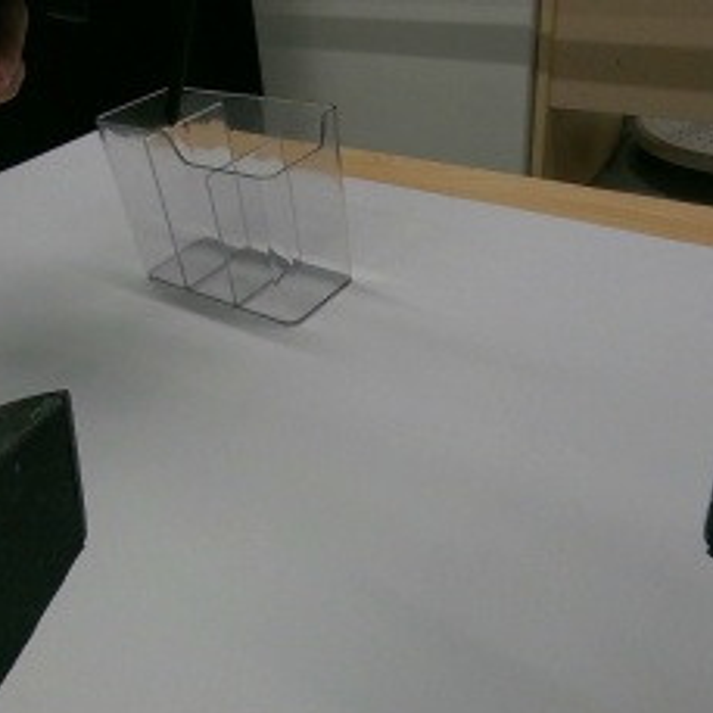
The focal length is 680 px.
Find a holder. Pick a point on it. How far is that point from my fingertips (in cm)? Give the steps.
Where the fingertips would meet: pixel (385, 412), depth: about 11.2 cm
Holder: pixel (235, 200), depth: about 33.4 cm
Forward = object depth - fingertip depth = 33.4 - 11.2 = 22.2 cm
Right of the fingertips: about -5.7 cm
Down from the fingertips: about -9.1 cm
Straight-line distance = sqrt(forward^2 + right^2 + down^2) = sqrt(22.2^2 + (-5.7)^2 + (-9.1)^2) = 24.7 cm
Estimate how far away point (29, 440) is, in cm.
7.6
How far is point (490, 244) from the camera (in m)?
0.42
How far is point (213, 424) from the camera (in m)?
0.31
